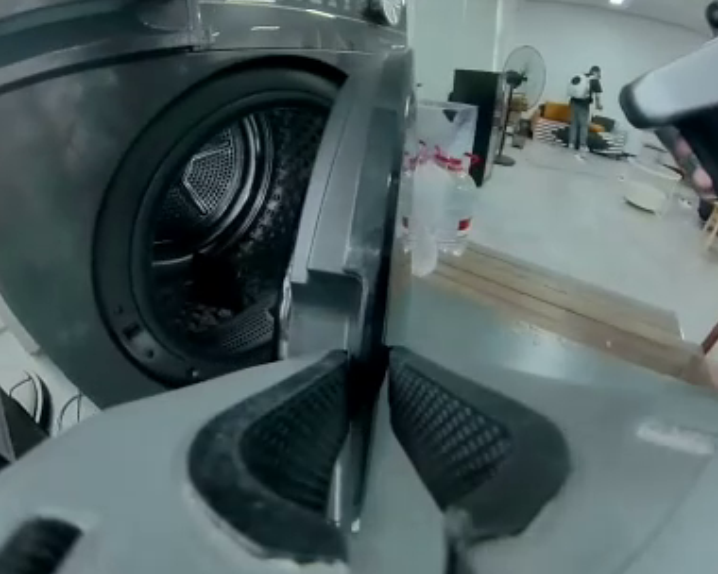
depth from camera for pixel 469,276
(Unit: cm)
122.2

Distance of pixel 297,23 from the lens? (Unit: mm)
202

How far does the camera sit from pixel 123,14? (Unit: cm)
9.9

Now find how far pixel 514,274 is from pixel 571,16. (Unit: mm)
5574

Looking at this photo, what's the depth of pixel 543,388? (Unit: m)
0.766

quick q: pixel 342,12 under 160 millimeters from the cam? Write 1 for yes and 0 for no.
0

